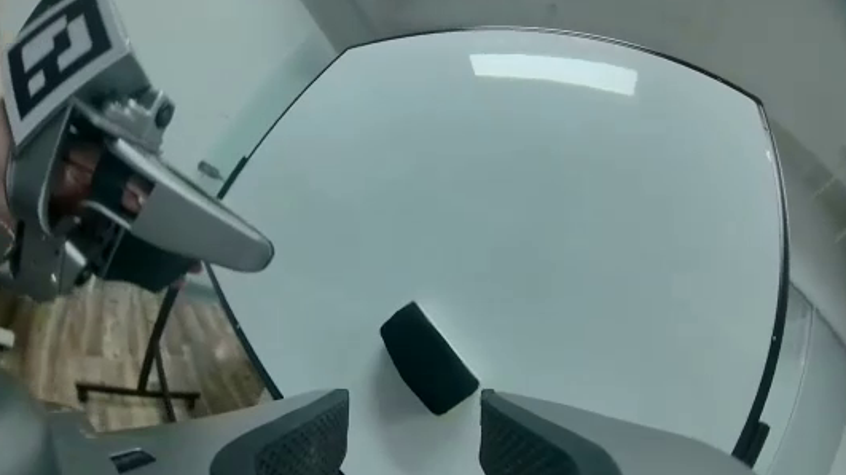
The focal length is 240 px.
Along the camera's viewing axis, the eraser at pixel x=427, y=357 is 21.6 cm out.
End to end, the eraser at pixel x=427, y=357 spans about 10.4 cm.
